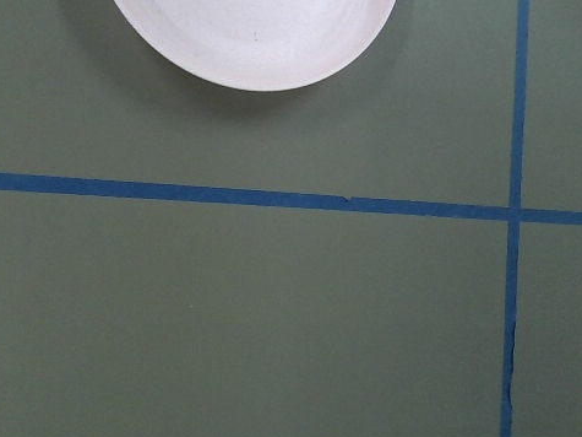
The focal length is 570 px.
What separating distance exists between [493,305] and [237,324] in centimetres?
19.1

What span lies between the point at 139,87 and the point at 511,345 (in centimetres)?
32.1

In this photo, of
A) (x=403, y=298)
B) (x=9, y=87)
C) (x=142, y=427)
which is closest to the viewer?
(x=9, y=87)

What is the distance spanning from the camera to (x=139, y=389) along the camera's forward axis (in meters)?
0.349

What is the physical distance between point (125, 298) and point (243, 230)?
0.278ft

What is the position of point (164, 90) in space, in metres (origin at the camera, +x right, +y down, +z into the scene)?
(-0.079, -0.081, 0.352)

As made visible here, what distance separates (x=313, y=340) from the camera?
383mm

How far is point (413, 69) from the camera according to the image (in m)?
0.405

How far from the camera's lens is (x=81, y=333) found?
33.8cm

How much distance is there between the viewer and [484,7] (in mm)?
422

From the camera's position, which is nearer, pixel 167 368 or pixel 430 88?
pixel 167 368

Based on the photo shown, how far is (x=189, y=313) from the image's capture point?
358mm

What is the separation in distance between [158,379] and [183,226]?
9.6 cm

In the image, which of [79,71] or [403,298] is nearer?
[79,71]

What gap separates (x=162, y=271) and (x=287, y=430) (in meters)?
0.133

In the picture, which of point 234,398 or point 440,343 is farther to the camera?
point 440,343

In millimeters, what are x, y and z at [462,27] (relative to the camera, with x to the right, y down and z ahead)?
(125, -139, 417)

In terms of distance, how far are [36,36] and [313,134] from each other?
0.183 meters

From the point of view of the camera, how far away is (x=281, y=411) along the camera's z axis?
37.7cm

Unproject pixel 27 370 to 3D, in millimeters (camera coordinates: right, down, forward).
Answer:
(-155, 89, 329)

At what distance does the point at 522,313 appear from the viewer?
43.3cm

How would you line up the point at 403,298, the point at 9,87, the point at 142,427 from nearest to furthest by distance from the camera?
the point at 9,87 < the point at 142,427 < the point at 403,298

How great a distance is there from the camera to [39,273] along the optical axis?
1.085 ft
